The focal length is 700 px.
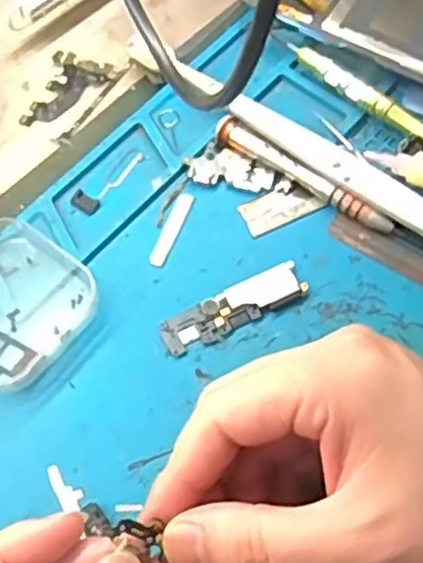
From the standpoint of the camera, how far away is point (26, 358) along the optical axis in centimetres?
29.6

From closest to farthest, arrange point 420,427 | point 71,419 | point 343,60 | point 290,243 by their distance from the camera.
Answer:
point 420,427 → point 71,419 → point 290,243 → point 343,60

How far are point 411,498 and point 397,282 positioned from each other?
0.137 meters

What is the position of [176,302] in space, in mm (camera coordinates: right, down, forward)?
(-15, 9, 310)

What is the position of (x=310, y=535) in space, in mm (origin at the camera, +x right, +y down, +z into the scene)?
(27, 70, 193)

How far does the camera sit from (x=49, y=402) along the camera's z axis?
292 mm

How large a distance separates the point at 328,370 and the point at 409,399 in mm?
24

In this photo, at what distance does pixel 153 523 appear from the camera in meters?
0.215

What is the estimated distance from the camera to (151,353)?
0.299 meters

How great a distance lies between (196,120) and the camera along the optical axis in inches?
13.75

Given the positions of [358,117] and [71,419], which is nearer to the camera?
[71,419]

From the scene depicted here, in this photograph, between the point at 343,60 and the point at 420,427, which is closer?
the point at 420,427

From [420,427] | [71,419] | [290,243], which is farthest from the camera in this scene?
[290,243]

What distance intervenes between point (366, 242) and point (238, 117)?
0.086m

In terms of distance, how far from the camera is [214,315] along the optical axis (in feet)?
0.995

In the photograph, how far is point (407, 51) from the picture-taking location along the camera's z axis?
13.59 inches

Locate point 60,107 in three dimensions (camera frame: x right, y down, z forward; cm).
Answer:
(-7.7, -8.9, 36.5)

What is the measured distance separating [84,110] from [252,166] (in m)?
0.095

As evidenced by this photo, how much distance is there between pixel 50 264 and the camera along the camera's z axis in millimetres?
316

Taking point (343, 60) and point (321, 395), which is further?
point (343, 60)

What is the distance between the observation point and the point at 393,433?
0.191 meters

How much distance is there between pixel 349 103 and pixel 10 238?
0.569 feet

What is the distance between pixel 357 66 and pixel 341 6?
0.108 feet
